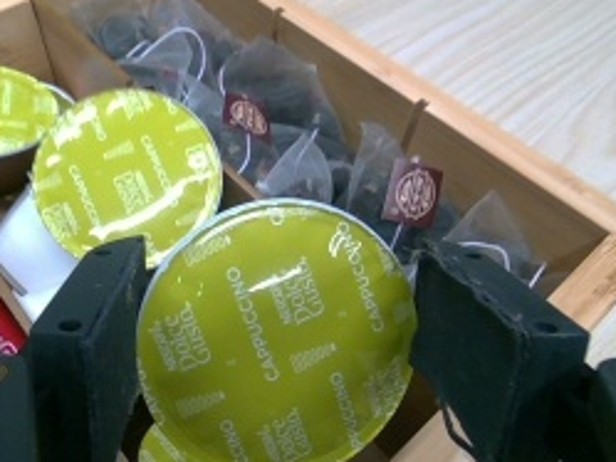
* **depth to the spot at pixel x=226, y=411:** 89 millimetres
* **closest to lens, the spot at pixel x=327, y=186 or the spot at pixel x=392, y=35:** The spot at pixel x=327, y=186
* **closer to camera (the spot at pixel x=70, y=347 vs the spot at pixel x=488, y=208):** The spot at pixel x=70, y=347
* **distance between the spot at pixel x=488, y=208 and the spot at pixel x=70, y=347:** 143 millimetres
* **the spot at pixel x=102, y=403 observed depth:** 68 millimetres
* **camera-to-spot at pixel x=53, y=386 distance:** 64 millimetres
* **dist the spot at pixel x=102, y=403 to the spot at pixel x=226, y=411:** 26 millimetres
